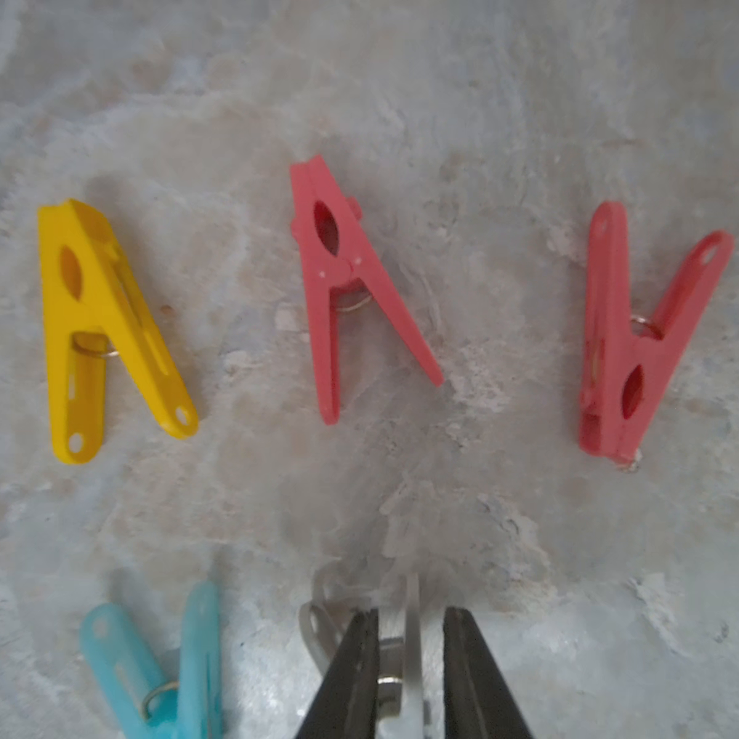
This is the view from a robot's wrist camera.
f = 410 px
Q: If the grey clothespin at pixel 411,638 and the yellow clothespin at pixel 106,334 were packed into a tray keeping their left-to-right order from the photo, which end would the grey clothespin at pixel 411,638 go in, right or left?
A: right
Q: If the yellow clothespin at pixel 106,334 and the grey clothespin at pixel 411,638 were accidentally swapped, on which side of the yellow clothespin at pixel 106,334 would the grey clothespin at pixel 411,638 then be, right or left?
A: left
